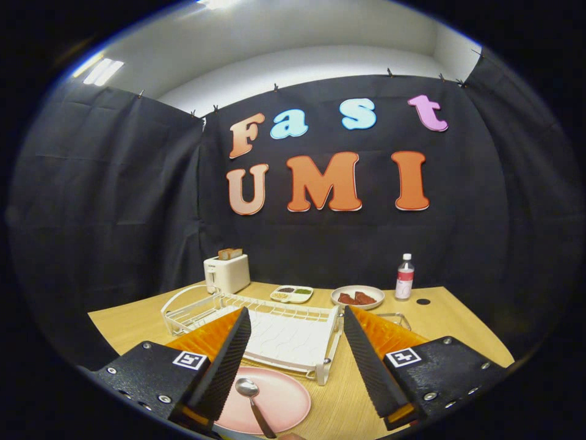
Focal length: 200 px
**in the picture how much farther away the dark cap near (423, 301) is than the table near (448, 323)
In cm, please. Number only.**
17.1

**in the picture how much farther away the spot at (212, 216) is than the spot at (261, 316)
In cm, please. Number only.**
64.7

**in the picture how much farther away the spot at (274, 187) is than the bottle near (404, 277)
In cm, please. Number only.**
42.9

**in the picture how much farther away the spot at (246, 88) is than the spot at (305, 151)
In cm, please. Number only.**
28.7

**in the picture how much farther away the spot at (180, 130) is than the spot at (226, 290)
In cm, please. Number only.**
40.8

